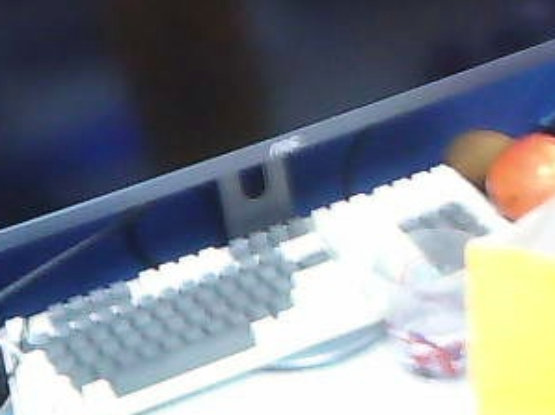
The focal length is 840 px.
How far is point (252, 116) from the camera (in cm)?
62.4
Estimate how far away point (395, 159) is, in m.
0.827
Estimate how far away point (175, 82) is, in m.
0.596
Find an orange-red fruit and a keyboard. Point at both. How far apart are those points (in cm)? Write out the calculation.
Orange-red fruit: at (531, 170), depth ≈ 68.5 cm
Keyboard: at (213, 317), depth ≈ 69.6 cm
Offset in the image plane ≈ 28.3 cm
Depth offset = 69.6 − 68.5 = 1.1 cm
Total distance = √(offset in the image plane² + depth offset²) = √(28.3² + 1.1²) = 28.3 cm
